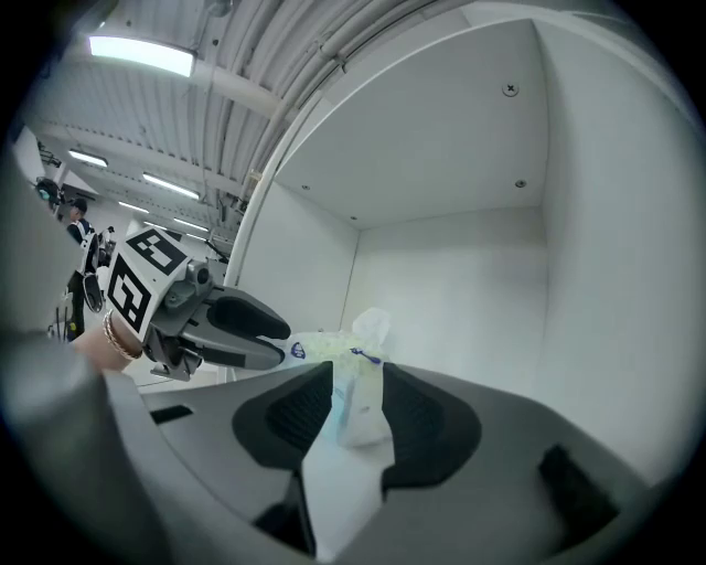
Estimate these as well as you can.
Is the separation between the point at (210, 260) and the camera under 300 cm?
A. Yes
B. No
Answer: A. Yes
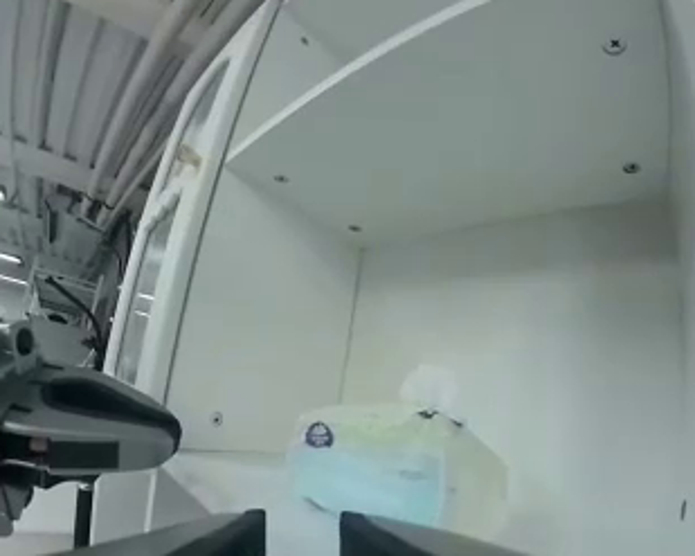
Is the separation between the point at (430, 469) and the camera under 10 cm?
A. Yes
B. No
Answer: B. No
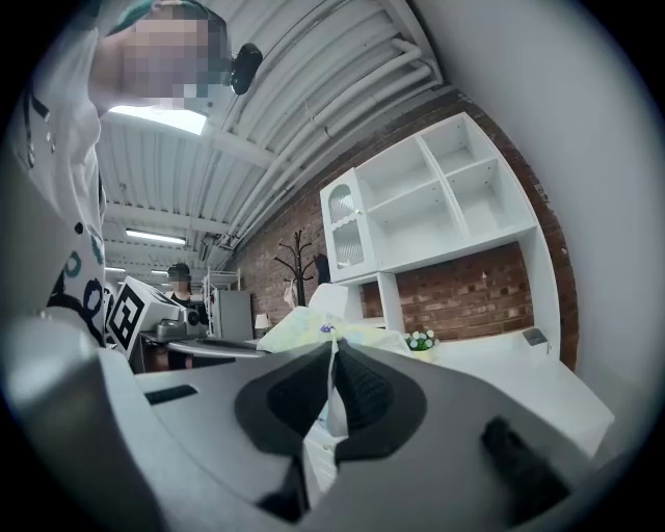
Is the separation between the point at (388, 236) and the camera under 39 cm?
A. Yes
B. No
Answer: B. No
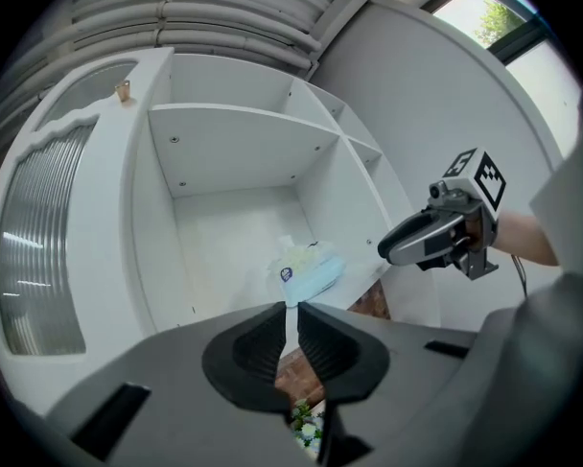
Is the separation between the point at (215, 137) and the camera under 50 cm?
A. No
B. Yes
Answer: B. Yes
